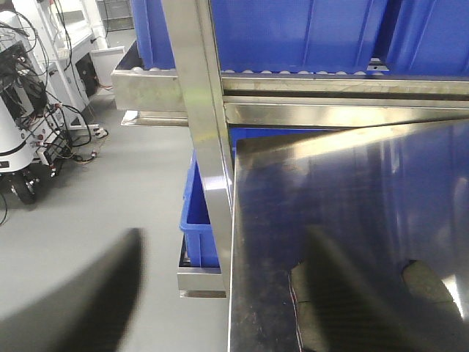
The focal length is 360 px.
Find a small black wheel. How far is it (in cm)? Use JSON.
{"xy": [22, 187], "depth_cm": 179.5}
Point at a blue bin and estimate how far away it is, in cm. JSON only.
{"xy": [196, 226], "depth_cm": 87.1}
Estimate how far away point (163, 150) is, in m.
2.12
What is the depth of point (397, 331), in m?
0.07
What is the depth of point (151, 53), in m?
0.68
